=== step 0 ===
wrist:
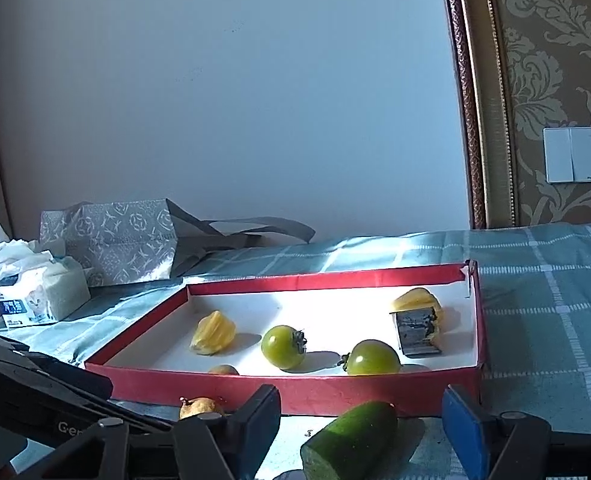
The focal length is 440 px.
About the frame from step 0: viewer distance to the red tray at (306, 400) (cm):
27
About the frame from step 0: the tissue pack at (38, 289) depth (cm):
56
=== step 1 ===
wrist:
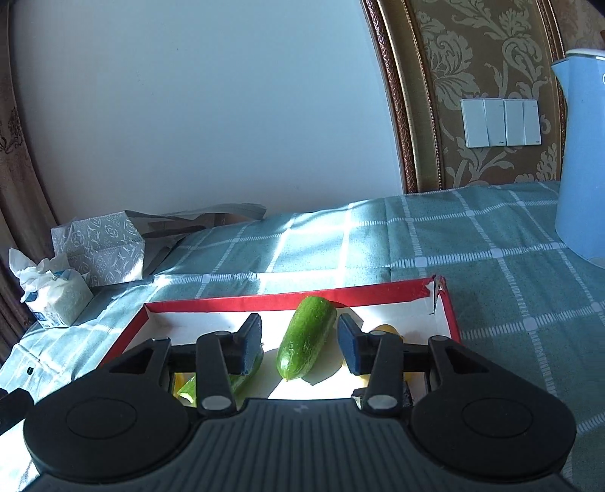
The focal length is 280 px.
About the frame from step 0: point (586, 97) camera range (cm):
58
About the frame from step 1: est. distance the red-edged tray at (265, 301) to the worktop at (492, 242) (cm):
26
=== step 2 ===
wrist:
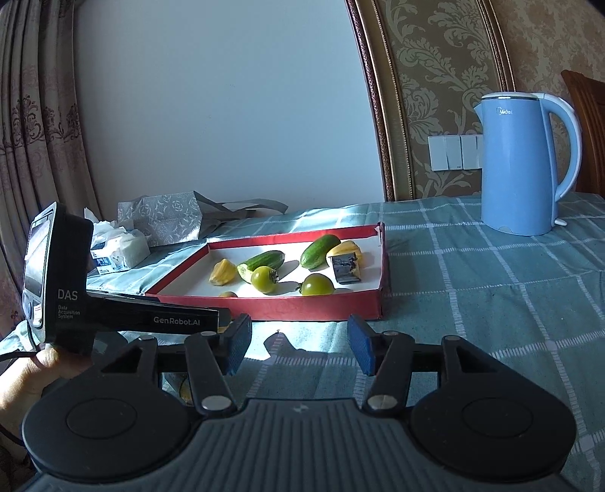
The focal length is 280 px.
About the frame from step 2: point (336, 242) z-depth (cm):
41
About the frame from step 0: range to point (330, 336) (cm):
38
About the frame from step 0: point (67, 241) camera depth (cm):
67
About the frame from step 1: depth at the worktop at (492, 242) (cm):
27
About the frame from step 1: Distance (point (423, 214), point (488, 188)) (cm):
13
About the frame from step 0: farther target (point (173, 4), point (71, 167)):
point (71, 167)
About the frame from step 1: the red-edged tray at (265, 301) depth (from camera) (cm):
26
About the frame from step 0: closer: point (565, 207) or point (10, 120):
point (565, 207)
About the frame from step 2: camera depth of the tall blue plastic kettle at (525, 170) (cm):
32
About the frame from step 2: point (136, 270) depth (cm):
55
